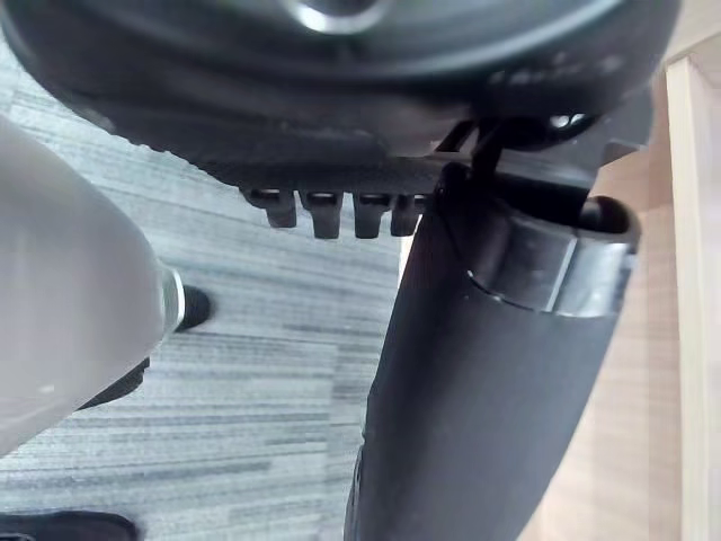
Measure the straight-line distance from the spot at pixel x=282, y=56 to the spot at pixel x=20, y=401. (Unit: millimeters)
121 mm.
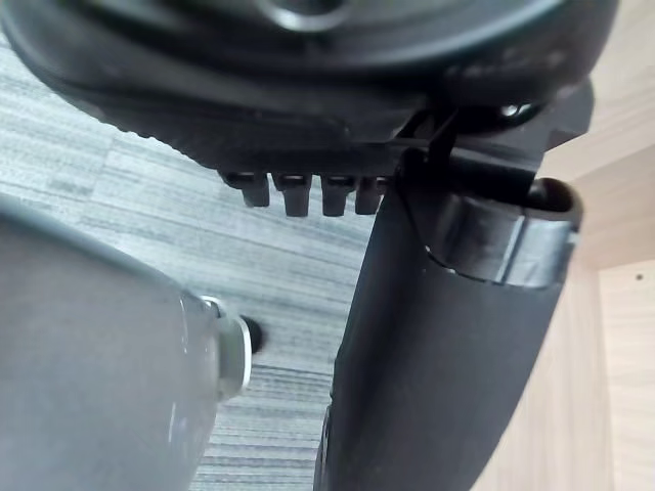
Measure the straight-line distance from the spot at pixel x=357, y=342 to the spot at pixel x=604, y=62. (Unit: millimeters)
398 mm.
